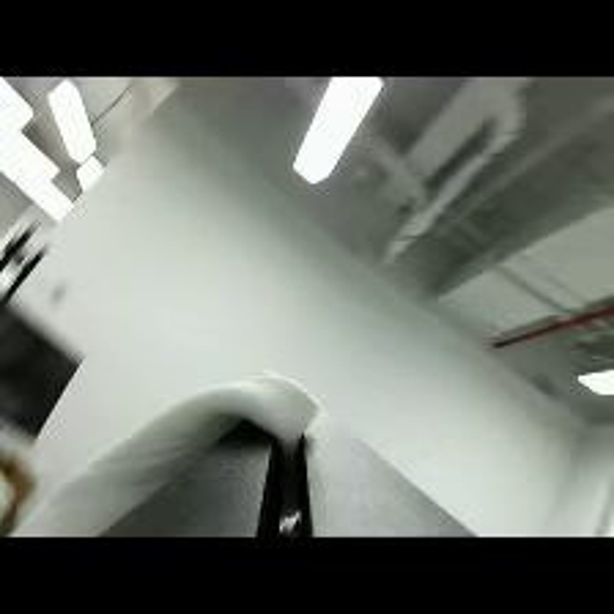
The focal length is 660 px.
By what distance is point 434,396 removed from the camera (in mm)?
3513

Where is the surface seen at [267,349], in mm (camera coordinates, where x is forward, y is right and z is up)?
(3354, -95, -163)

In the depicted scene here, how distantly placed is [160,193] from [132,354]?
85.0cm

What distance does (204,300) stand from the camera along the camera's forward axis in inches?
131.33

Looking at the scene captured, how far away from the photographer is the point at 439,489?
133.19 inches

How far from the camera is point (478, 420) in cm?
354.1

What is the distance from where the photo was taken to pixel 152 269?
3.304 m

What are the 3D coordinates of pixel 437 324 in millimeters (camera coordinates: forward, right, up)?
(3617, 830, -40)

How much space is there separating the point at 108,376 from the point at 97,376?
0.050 metres

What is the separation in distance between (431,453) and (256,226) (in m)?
1.503

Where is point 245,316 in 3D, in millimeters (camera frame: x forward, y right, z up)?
(3368, -208, 5)

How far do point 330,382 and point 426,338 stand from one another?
0.609 m

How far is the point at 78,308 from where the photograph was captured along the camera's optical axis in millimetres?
3166

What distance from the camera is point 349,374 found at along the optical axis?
3426 mm

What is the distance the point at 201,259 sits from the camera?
337.9 cm

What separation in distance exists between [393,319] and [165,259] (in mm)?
1246

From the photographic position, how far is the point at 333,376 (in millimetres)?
3402

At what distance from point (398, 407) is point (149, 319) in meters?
1.359
